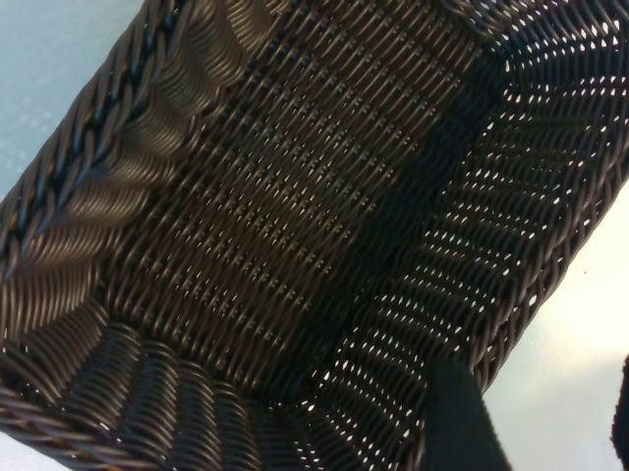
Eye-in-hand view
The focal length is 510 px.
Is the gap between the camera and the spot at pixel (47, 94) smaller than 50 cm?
yes

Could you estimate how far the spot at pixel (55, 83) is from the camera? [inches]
8.8

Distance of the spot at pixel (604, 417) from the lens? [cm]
33.4

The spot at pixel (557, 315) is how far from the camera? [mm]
311

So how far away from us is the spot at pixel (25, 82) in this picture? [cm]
21.9

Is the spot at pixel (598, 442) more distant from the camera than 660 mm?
no

